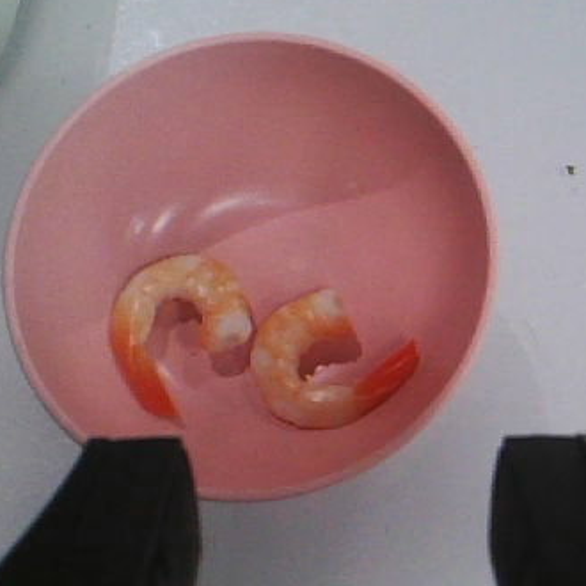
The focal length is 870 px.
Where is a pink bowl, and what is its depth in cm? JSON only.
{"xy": [286, 158], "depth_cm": 28.4}
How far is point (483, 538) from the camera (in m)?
0.262
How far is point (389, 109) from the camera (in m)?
0.254
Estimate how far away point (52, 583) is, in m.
0.081
